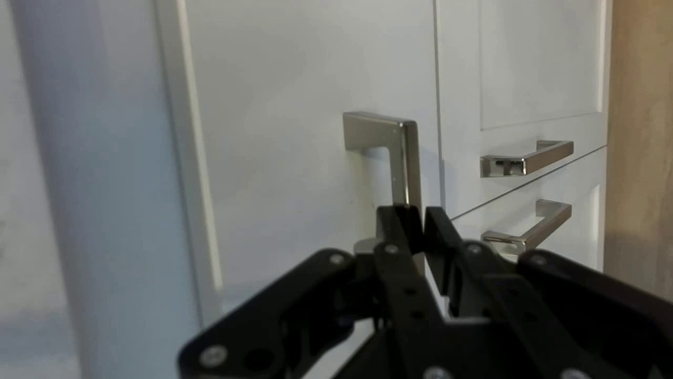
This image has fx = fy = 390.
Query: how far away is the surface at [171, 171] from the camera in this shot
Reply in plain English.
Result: Depth: 12.9 cm.
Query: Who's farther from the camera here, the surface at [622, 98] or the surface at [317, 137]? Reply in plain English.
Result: It's the surface at [622, 98].
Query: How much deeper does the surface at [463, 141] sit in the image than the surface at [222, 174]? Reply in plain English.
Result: Close to 13.8 cm.
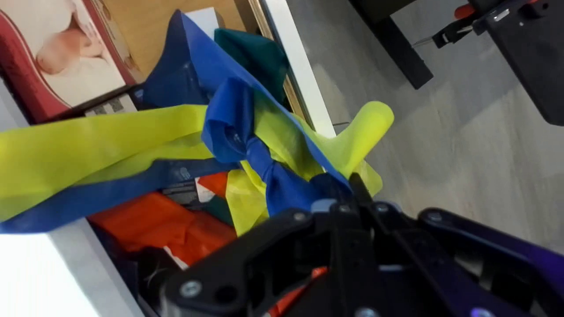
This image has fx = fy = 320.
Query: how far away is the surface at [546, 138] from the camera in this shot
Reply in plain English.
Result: Depth: 124.1 cm.
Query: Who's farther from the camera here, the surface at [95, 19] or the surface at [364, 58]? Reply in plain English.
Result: It's the surface at [364, 58].
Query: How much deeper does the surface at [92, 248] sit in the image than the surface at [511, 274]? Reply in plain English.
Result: Close to 23.5 cm.
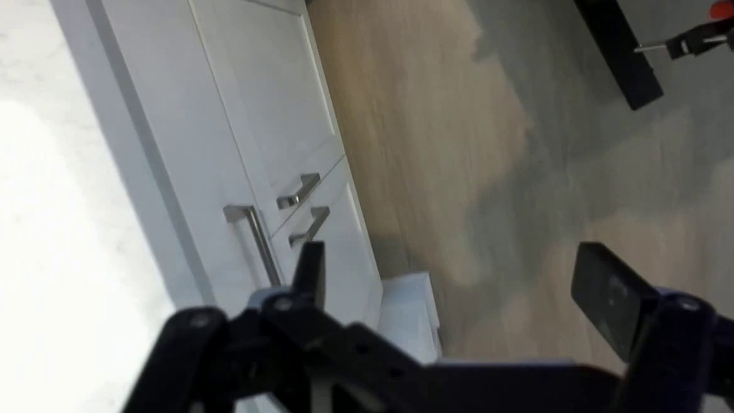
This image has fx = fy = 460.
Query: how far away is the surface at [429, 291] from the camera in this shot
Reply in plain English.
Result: Depth: 130.1 cm.
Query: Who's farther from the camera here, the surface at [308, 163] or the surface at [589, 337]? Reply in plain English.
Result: It's the surface at [589, 337].
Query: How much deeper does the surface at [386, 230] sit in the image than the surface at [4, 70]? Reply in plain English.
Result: Close to 100.3 cm.
